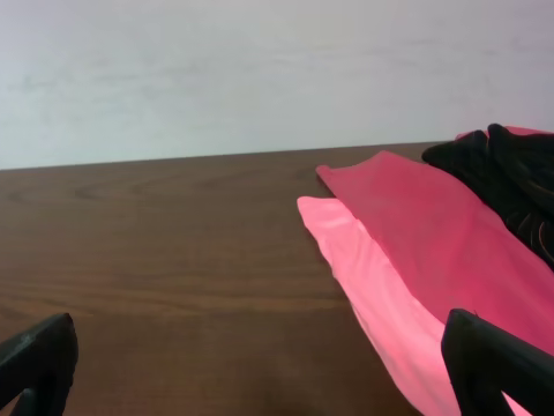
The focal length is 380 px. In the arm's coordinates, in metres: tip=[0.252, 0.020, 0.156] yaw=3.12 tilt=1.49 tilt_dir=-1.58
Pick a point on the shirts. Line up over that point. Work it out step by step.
Shirts: pixel (407, 295)
Spot straight below the gripper: below the picture
Error right in the picture ≈ 0.107 m
Error up in the picture ≈ 0.172 m
Picture right, in the arm's axes = (cos(yaw), sin(yaw)) = (cos(3.12), sin(3.12)) = (-1.000, 0.022)
Picture up, in the arm's axes = (-sin(yaw), cos(yaw)) = (-0.022, -1.000)
Move = error right * picture right + error up * picture up = 0.107 * (-1.000, 0.022) + 0.172 * (-0.022, -1.000) = (-0.111, -0.170) m
Target = tip + move = (0.252, 0.020) + (-0.111, -0.170) = (0.141, -0.150) m
Length of the move = sqrt((-0.111)^2 + (-0.170)^2) = 0.203 m
Lined up already (within 0.02 m)? 0.203 >= 0.02, so no
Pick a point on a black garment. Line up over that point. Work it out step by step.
Black garment: pixel (548, 190)
Spot straight below the gripper: below the picture
Error right in the picture ≈ 0.297 m
Error up in the picture ≈ 0.293 m
Picture right, in the arm's axes = (cos(yaw), sin(yaw)) = (cos(3.12), sin(3.12)) = (-1.000, 0.022)
Picture up, in the arm's axes = (-sin(yaw), cos(yaw)) = (-0.022, -1.000)
Move = error right * picture right + error up * picture up = 0.297 * (-1.000, 0.022) + 0.293 * (-0.022, -1.000) = (-0.303, -0.286) m
Target = tip + move = (0.252, 0.020) + (-0.303, -0.286) = (-0.051, -0.266) m
Length of the move = sqrt((-0.303)^2 + (-0.286)^2) = 0.417 m
Lined up already (within 0.02 m)? 0.417 >= 0.02, so no
